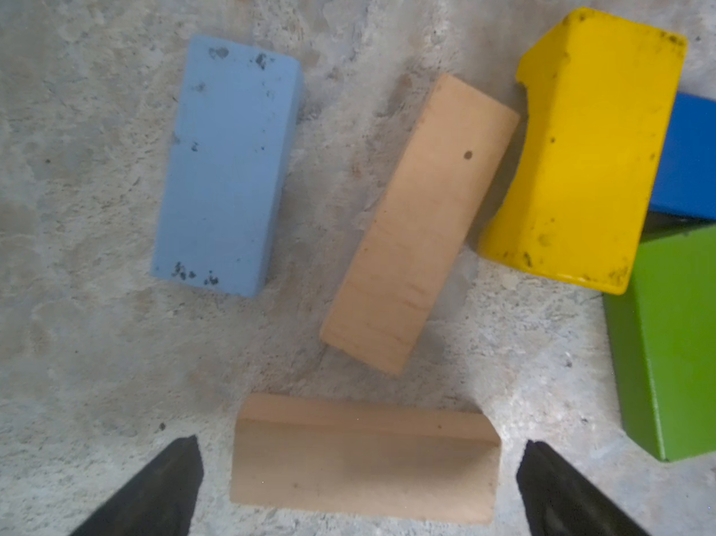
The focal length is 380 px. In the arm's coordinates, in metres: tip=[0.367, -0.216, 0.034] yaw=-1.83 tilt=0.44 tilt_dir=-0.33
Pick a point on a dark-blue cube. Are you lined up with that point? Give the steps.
Dark-blue cube: at (709, 125)
Going straight down, the gripper lands at: (355, 430)
Gap right in the image ~ 0.095 m
Gap up in the image ~ 0.078 m
Image right, in the arm's axes = (cos(yaw), sin(yaw)) = (cos(-1.83), sin(-1.83)) = (-0.256, -0.967)
Image up, in the arm's axes = (-sin(yaw), cos(yaw)) = (0.967, -0.256)
Move = gap right * image right + gap up * image up = 0.095 * (-0.256, -0.967) + 0.078 * (0.967, -0.256) = (0.051, -0.112) m
Target = tip + move = (0.367, -0.216) + (0.051, -0.112) = (0.418, -0.328) m
Length of the move = sqrt(0.051**2 + (-0.112)**2) = 0.123 m
Lined up (within 0.02 m)? 0.123 >= 0.02, so no
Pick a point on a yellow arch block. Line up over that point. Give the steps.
Yellow arch block: at (599, 75)
Going straight down, the gripper lands at: (355, 430)
Gap right in the image ~ 0.057 m
Gap up in the image ~ 0.085 m
Image right, in the arm's axes = (cos(yaw), sin(yaw)) = (cos(-1.83), sin(-1.83)) = (-0.256, -0.967)
Image up, in the arm's axes = (-sin(yaw), cos(yaw)) = (0.967, -0.256)
Move = gap right * image right + gap up * image up = 0.057 * (-0.256, -0.967) + 0.085 * (0.967, -0.256) = (0.068, -0.077) m
Target = tip + move = (0.367, -0.216) + (0.068, -0.077) = (0.435, -0.293) m
Length of the move = sqrt(0.068**2 + (-0.077)**2) = 0.103 m
Lined up to begin with (within 0.02 m)? 0.103 >= 0.02, so no
